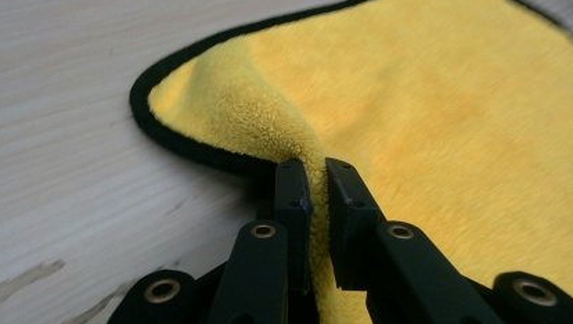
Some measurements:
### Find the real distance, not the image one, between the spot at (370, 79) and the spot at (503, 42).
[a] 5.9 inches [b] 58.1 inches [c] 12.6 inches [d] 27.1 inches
a

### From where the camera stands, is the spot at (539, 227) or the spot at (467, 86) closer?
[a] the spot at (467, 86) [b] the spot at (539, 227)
b

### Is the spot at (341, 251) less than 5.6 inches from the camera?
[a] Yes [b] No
a

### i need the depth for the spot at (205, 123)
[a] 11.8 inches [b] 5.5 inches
b

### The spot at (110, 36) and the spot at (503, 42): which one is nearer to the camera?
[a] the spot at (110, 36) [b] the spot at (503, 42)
a

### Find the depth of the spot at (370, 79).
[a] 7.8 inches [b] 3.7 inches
a

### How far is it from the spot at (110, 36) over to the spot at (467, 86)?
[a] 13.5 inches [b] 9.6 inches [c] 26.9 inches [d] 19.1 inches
b

